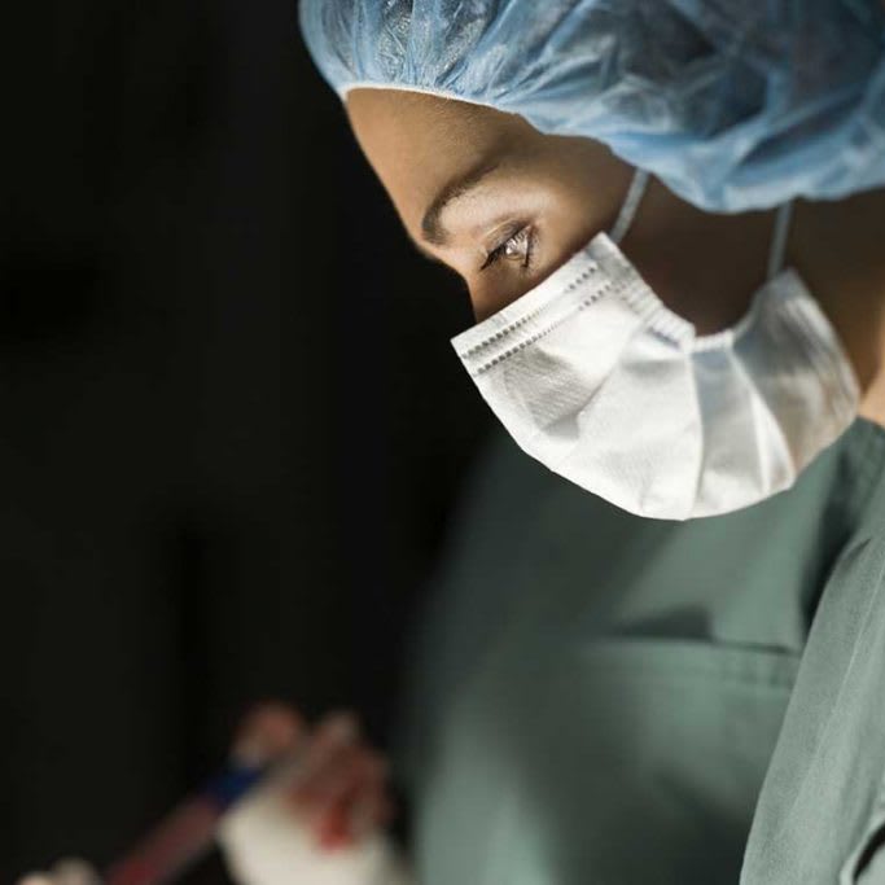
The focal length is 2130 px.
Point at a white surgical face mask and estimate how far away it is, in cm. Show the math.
Position in the image: (664, 385)
Edge pixels: (452, 345), (854, 412)
Size in pixels = sqrt((854 - 452)^2 + (412 - 345)^2) = 408 px
Physical size: about 12.5 cm
Depth = focal length * physical size / size in pixels = 2130 * 12.5 / 408 = 65.3 cm
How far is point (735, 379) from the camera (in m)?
0.643
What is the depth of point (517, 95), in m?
0.629
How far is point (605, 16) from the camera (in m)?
0.608
